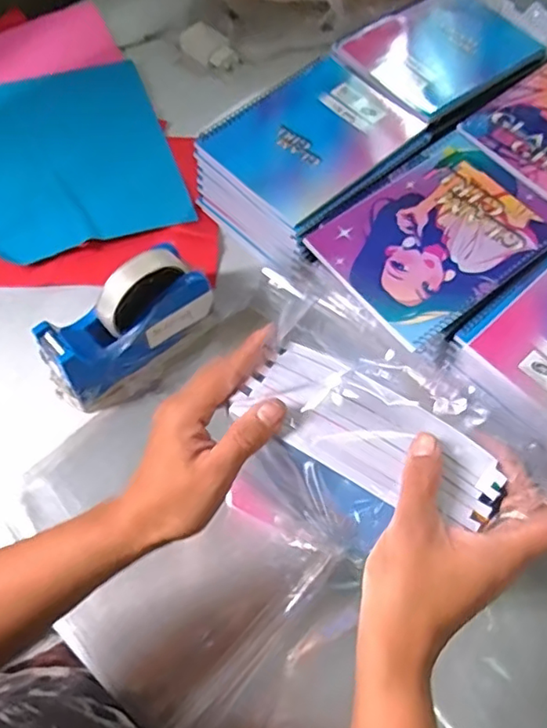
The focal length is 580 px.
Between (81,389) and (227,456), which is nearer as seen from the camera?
(227,456)

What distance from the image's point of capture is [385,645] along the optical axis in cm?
28.4

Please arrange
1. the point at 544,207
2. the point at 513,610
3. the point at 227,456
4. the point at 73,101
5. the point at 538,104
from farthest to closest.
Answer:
the point at 73,101 → the point at 538,104 → the point at 544,207 → the point at 513,610 → the point at 227,456

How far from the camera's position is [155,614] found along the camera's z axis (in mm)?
472

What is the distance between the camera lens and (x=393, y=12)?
707 mm

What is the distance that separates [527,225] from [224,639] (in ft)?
1.509

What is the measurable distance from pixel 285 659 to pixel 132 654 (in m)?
0.120

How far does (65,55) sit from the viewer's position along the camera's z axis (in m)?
0.731

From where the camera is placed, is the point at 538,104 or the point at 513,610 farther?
the point at 538,104

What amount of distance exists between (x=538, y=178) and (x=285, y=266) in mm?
272

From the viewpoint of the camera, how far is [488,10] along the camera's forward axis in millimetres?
716

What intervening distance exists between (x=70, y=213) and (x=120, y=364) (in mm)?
231

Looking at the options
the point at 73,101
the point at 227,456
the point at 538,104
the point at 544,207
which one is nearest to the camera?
the point at 227,456

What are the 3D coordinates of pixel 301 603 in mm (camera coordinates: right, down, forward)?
(23, 195, 471)

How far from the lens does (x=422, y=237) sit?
54.3cm

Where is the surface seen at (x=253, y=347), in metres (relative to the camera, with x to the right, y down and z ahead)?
(-0.012, -0.010, 0.338)

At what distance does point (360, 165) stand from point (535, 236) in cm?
18.2

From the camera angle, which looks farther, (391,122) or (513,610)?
(391,122)

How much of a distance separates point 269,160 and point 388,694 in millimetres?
478

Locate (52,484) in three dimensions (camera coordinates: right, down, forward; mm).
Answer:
(-194, 106, 506)

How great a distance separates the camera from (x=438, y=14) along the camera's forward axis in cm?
70.2

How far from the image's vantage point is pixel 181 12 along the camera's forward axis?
2.645ft

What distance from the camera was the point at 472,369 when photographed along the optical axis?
499 mm
